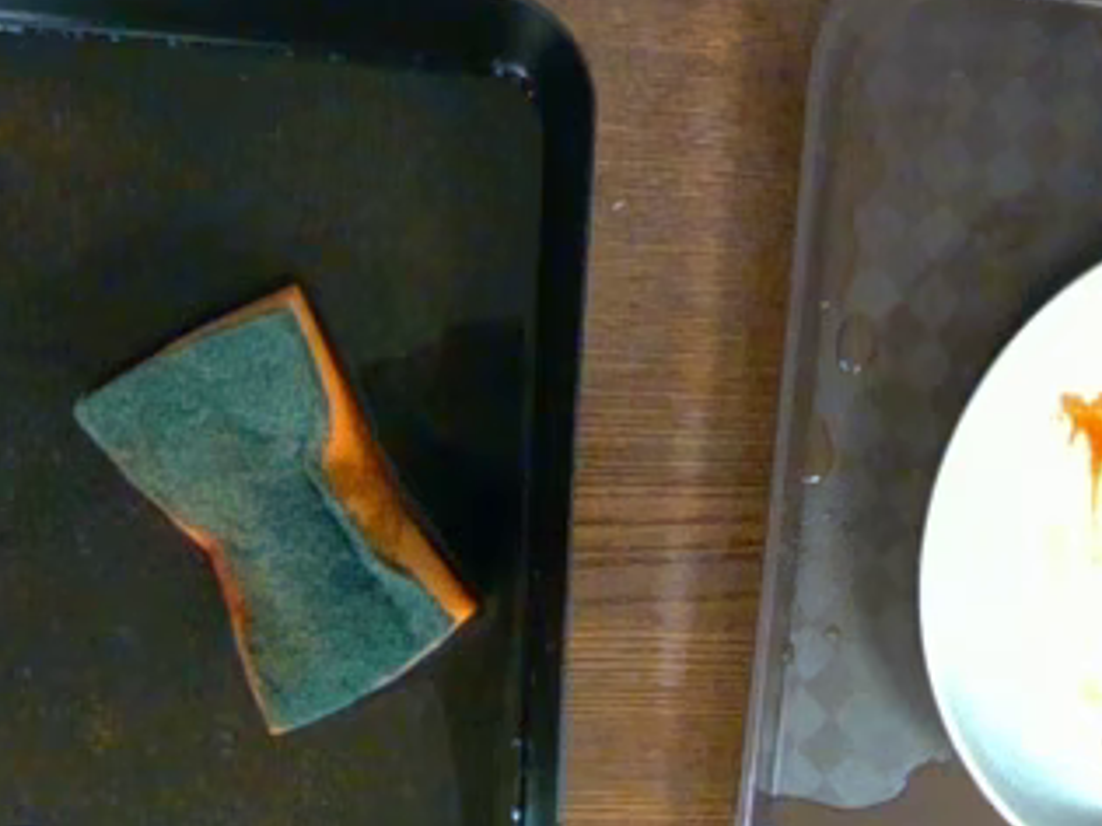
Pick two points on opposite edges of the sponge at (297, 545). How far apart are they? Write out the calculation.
Real size ≈ 9.1 cm
Edges: (180, 340), (376, 683)
Apparent size = √((376 - 180)² + (683 - 340)²) = 395 px
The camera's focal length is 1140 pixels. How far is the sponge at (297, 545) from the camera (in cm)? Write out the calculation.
Depth = focal length × real size / apparent size = 1140 × 9.1 / 395 = 26.3 cm
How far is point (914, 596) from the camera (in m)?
0.317
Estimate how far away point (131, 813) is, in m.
0.293
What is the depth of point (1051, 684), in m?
0.324
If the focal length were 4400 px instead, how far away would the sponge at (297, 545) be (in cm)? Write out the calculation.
Depth = focal length × real size / apparent size = 4400 × 9.1 / 395 = 101.4 cm
